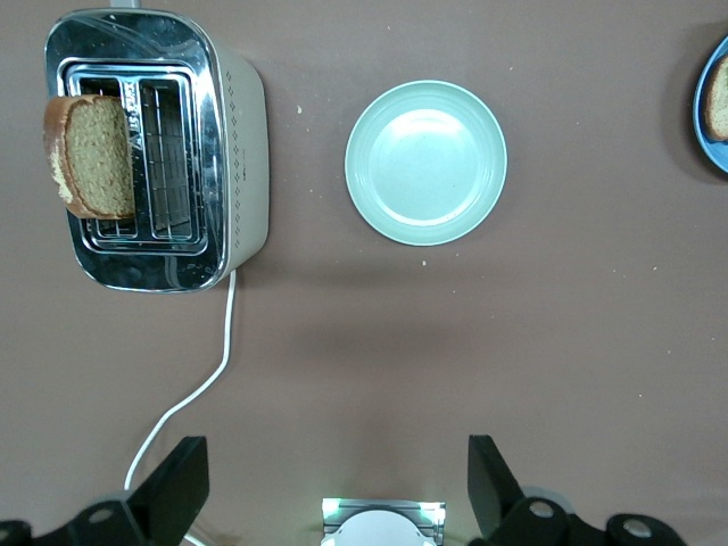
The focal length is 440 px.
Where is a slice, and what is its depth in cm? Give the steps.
Position in the image: (84, 127)
Edge pixels: (84, 96), (92, 217)
Size in the image = √((92 - 84)² + (217 - 96)²) = 121 px
True size ≈ 10.0 cm
Depth = focal length · true size / size in the image = 440 · 10.0 / 121 = 36.4 cm
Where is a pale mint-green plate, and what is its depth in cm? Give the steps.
Position in the image: (425, 150)
Edge pixels: (425, 81), (425, 245)
Size in the image = 245 - 81 = 164 px
True size ≈ 19.8 cm
Depth = focal length · true size / size in the image = 440 · 19.8 / 164 = 53.1 cm
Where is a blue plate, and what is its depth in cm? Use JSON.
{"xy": [711, 145], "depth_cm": 54.4}
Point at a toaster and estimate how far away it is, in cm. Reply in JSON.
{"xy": [193, 102], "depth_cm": 38.1}
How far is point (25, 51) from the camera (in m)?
0.54
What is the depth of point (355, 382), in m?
0.65
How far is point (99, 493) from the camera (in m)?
0.71
